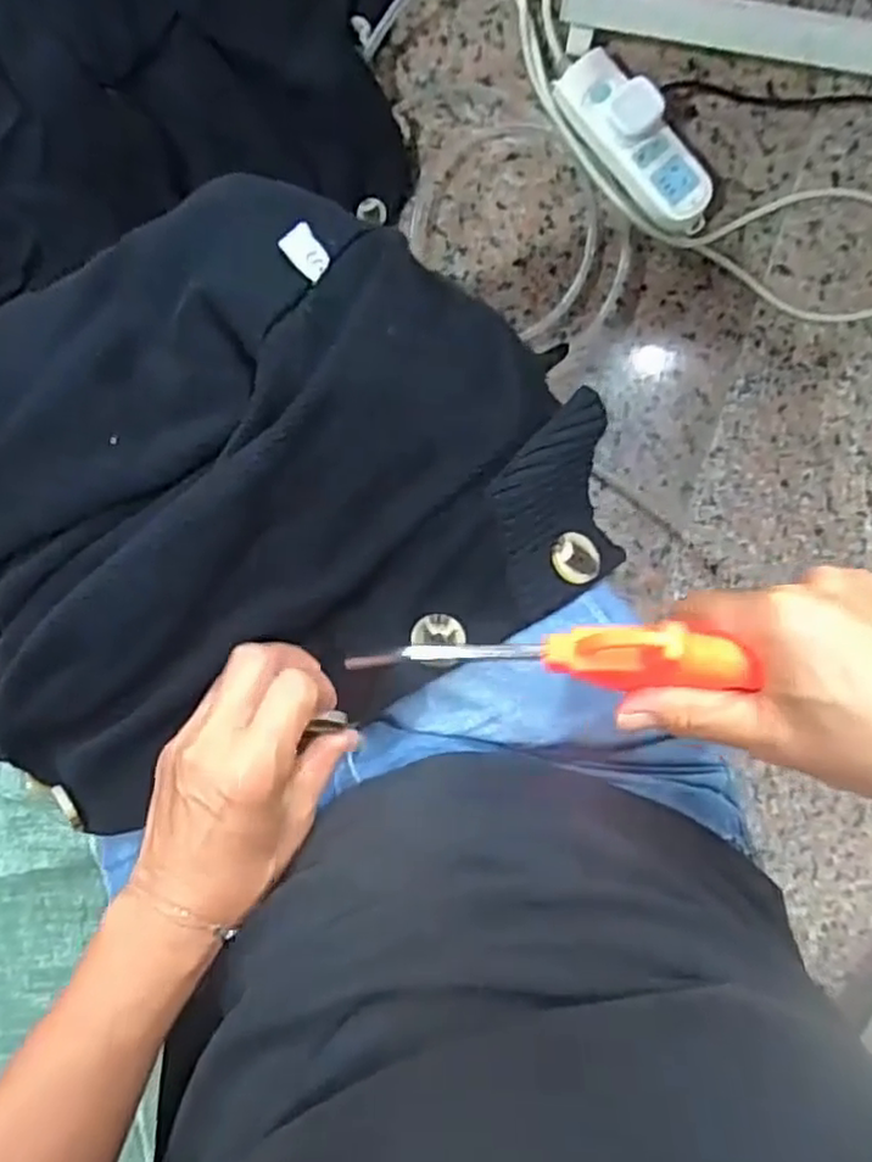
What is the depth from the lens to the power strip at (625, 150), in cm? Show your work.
Opposite edges: (569, 64), (704, 225)
Actual size across the line of sight ≈ 18.6 cm
Size in the image = √((704 − 569)² + (225 − 64)²) = 210 px
Focal length ≈ 760 px
Depth = focal length × actual size ÷ size in the image = 760 × 18.6 ÷ 210 = 67.3 cm
